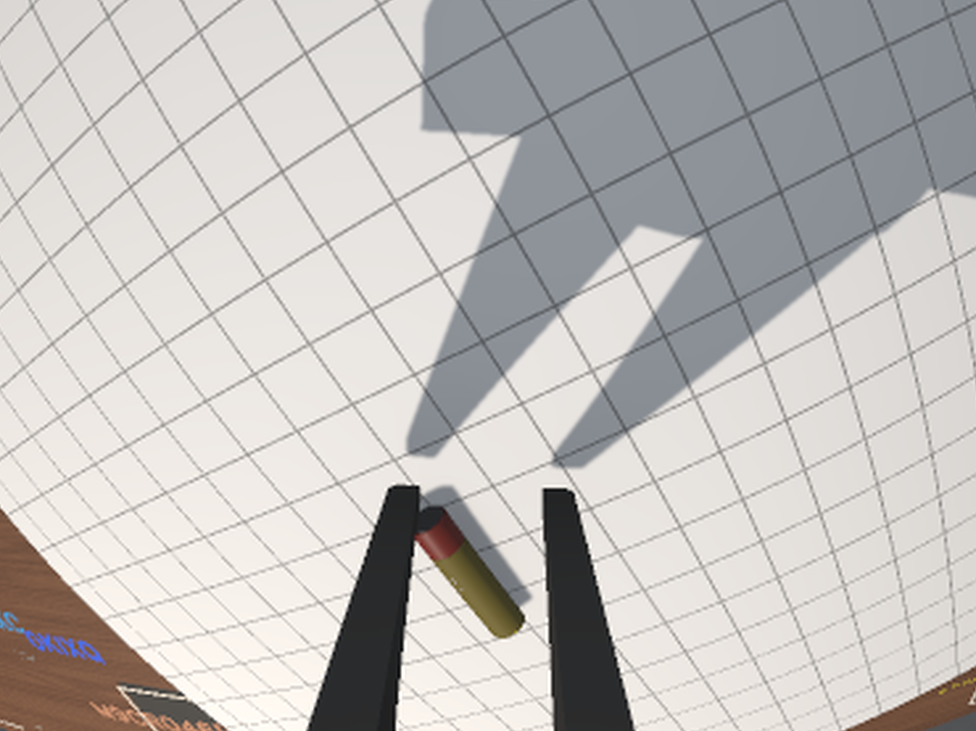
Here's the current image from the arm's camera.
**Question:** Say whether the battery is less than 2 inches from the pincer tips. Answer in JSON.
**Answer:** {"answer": true}

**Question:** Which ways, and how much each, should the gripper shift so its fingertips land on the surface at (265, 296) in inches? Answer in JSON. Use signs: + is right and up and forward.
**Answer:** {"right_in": -1.9, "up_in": 1.7, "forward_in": 0.5}

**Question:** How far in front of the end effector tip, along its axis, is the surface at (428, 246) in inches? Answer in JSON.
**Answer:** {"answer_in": 0.5}

